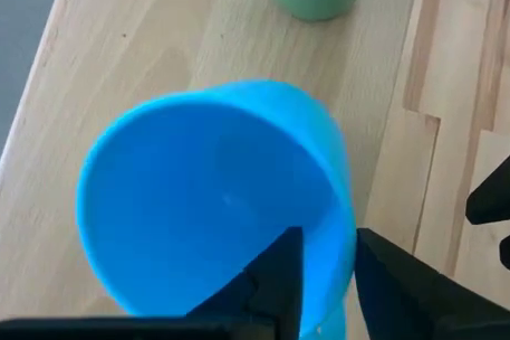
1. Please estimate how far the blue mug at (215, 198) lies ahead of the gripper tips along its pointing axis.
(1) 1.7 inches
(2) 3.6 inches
(1) 1.7 inches
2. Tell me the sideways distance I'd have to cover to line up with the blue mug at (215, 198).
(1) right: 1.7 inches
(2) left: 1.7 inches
(2) left: 1.7 inches
